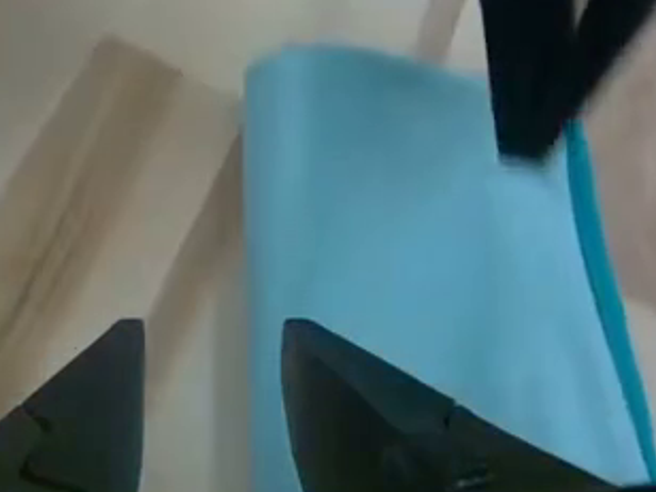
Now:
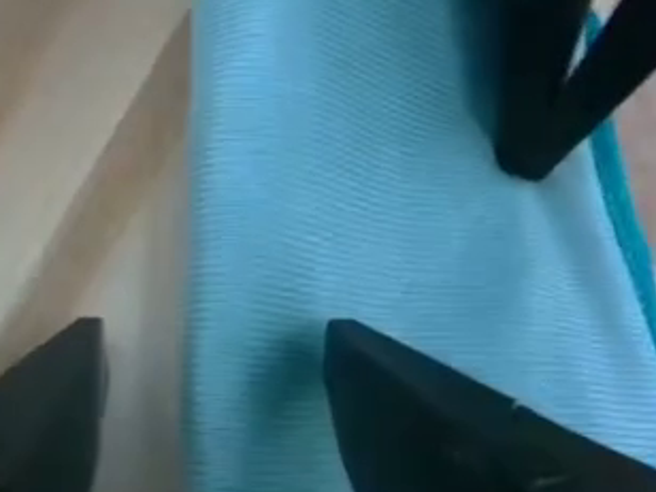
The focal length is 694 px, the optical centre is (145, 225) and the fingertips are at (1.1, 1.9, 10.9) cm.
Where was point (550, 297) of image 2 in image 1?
[524, 330]
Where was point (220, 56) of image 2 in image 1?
[264, 157]
